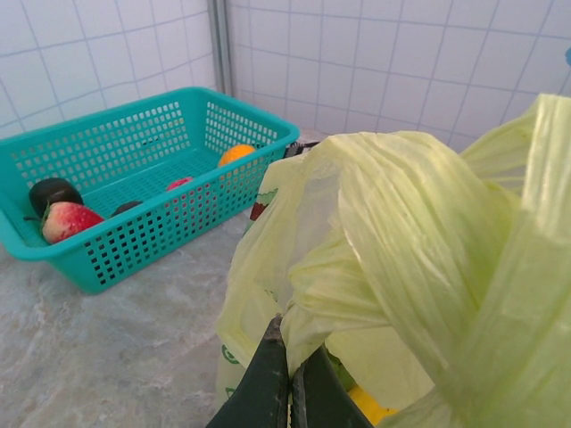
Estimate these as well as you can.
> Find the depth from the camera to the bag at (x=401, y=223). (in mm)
74
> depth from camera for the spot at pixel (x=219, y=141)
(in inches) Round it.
23
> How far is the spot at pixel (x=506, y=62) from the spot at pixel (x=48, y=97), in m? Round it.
0.70
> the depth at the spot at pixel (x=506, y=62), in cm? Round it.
56
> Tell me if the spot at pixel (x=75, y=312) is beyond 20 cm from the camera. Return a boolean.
true
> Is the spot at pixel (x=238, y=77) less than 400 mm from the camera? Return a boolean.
false
